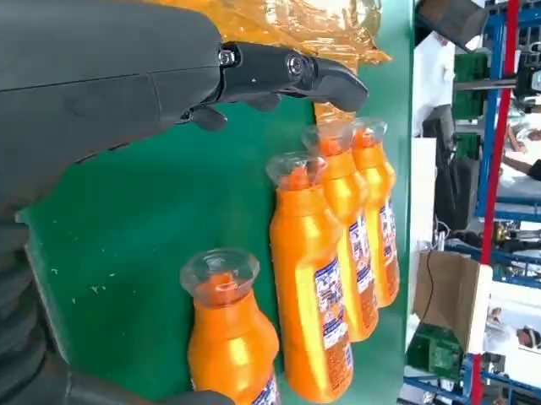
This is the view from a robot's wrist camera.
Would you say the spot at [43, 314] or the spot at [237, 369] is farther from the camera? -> spot at [237, 369]
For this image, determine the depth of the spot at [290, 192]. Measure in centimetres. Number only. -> 38.3
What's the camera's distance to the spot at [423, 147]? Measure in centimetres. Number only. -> 88.8
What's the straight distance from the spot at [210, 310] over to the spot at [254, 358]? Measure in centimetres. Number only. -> 5.6
